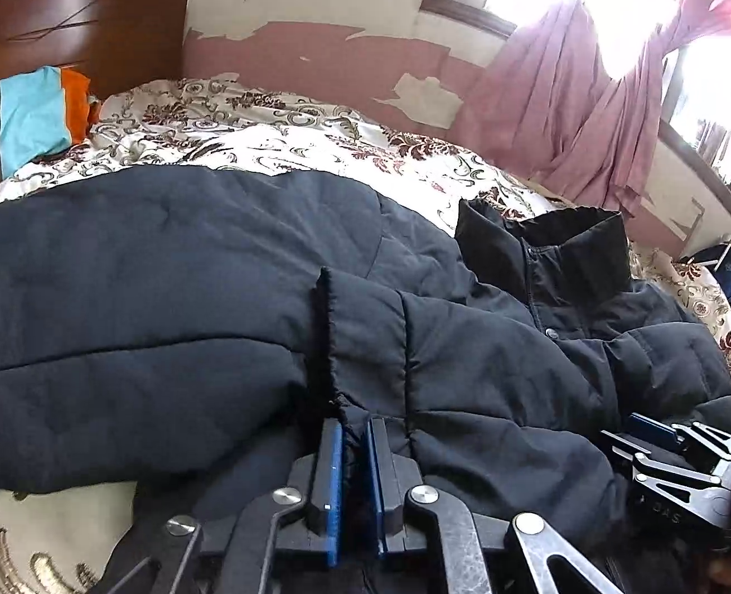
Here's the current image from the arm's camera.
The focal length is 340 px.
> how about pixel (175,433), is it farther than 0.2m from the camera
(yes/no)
no
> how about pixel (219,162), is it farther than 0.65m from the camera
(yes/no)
no
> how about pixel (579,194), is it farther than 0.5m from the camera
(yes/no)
yes
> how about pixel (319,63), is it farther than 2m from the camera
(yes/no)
no
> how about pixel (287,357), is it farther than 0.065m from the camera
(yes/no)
yes
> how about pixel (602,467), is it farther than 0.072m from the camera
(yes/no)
yes
